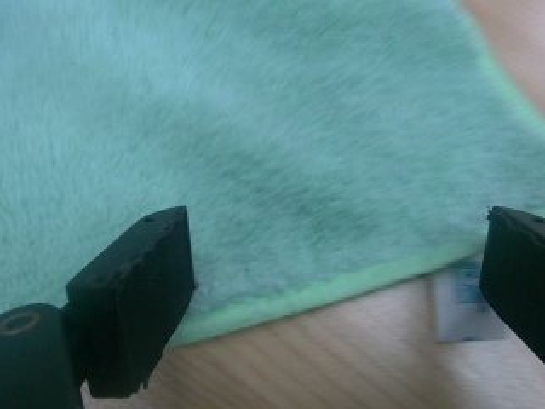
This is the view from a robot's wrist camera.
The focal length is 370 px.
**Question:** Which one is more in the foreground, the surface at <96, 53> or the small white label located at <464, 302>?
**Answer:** small white label located at <464, 302>

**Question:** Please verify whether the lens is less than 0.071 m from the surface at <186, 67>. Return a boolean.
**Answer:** false

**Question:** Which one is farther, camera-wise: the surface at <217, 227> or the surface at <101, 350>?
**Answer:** surface at <217, 227>

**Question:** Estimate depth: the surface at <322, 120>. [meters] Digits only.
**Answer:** 0.108

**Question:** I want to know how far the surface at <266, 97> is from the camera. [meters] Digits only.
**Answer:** 0.113

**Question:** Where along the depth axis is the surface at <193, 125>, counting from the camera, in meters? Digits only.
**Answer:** 0.109

